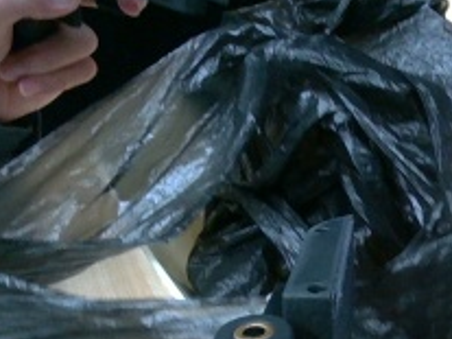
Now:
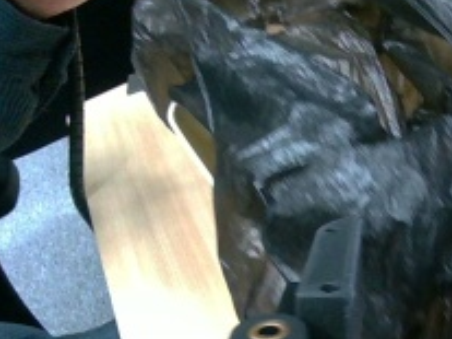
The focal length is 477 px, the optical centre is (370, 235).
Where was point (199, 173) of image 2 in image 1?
hidden
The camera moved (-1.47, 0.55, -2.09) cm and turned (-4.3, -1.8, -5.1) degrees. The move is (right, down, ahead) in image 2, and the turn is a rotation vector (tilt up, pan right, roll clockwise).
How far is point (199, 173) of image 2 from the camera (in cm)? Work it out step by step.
Match in image 1: hidden, so can't triangulate
Estimated depth ≈ 43.2 cm
